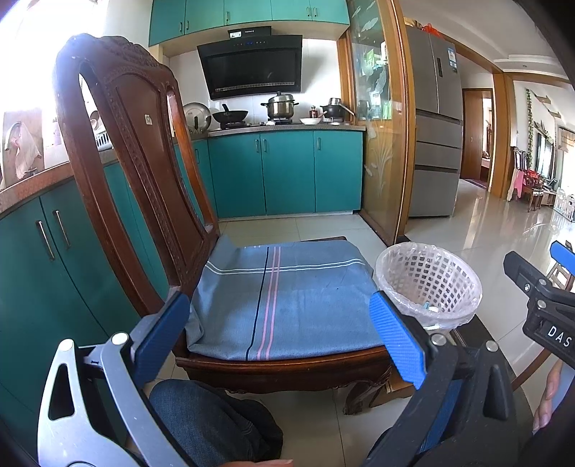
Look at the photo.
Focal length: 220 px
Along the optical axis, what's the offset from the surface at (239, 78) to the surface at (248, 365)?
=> -135 centimetres
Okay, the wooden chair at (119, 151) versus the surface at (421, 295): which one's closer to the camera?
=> The wooden chair at (119, 151)
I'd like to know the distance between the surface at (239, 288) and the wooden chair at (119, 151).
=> 39 centimetres
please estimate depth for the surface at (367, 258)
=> 132 centimetres
